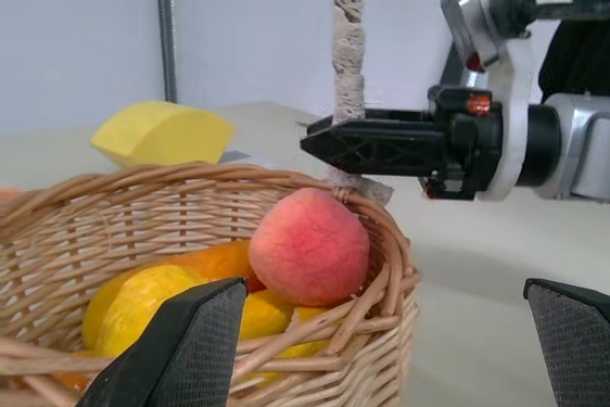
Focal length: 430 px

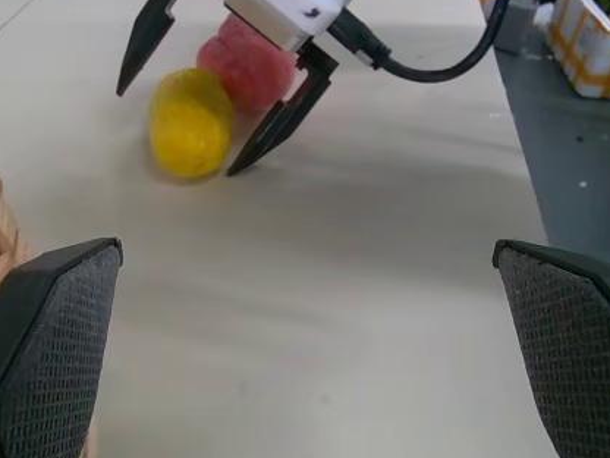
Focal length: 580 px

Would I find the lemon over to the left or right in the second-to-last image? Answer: left
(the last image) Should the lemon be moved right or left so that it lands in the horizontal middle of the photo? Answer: right
